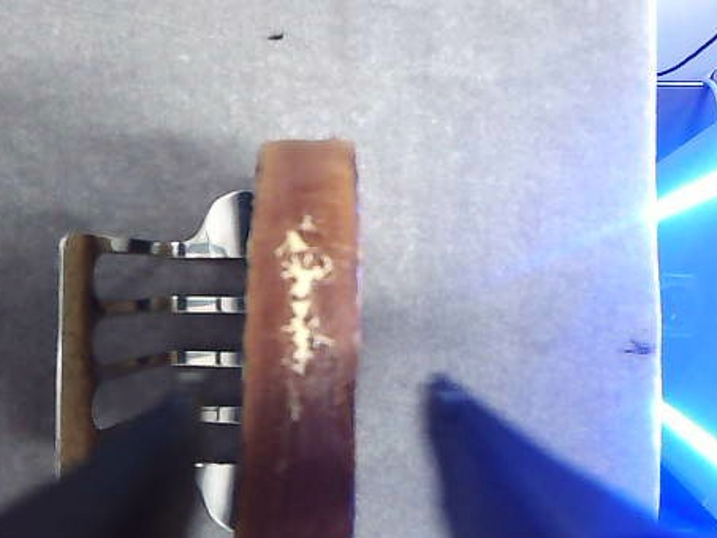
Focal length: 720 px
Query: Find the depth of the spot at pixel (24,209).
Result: 25.4 cm.
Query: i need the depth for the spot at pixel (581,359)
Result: 24.9 cm.
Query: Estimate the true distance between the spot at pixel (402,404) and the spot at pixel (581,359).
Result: 6.2 cm.
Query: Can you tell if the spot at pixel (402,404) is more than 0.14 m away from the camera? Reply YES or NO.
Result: YES.
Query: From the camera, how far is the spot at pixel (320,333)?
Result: 10.8 cm.
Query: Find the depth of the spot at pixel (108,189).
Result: 25.3 cm.
